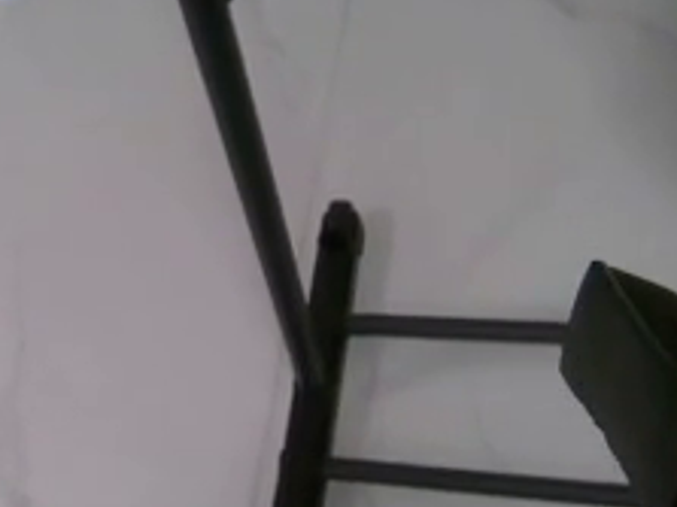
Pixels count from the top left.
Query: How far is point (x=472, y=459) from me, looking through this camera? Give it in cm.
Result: 84.6
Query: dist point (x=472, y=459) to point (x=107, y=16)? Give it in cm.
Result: 72.8
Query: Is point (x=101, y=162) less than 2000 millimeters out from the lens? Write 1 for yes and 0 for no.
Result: 1
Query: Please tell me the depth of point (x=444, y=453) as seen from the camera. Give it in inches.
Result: 33.5
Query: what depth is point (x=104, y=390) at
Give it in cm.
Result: 92.0
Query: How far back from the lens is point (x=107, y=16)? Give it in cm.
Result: 123.7
